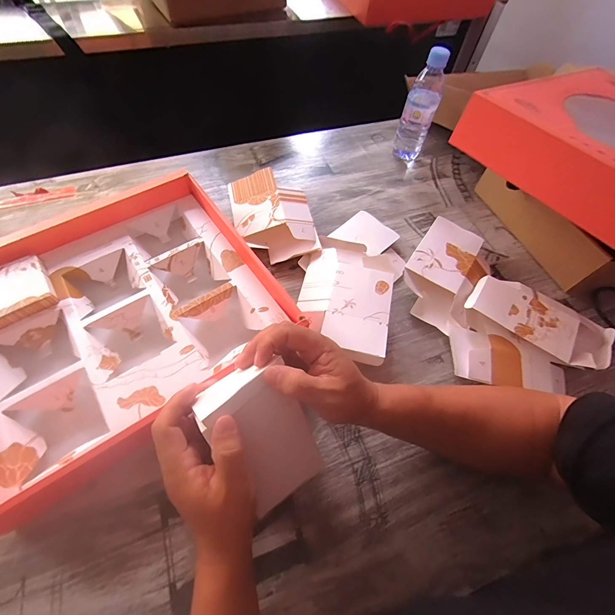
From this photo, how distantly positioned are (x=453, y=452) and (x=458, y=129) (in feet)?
1.46

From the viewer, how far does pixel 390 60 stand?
35.45 inches

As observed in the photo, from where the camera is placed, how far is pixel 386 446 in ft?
1.26

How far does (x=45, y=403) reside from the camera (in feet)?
1.20

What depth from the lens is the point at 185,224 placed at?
20.08 inches

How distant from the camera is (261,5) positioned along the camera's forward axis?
0.84 metres

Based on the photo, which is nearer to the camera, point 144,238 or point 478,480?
point 478,480

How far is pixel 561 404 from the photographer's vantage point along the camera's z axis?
325 millimetres

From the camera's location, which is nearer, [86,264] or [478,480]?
[478,480]

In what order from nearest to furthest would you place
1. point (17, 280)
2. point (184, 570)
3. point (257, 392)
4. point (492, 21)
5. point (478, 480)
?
point (257, 392) → point (184, 570) → point (478, 480) → point (17, 280) → point (492, 21)

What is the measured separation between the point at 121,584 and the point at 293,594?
16.8 centimetres

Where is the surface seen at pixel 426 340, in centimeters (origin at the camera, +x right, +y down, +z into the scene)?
(17.0, 4.8, 45.4)

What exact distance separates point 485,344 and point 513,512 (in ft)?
0.64

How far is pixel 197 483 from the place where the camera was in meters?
0.25

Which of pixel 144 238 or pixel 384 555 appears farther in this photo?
pixel 144 238

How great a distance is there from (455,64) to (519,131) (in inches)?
38.58

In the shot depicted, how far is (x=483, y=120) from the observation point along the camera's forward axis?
17.14 inches

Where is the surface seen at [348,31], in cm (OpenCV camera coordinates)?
(11.3, -76.9, 88.2)

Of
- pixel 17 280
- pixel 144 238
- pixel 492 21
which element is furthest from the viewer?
pixel 492 21

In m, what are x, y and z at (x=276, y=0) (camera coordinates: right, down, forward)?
(-0.081, -0.795, 0.821)

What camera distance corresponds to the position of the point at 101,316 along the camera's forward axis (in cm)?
40.7

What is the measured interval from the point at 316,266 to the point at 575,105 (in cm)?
48.5

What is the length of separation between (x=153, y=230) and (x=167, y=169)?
18.6 cm
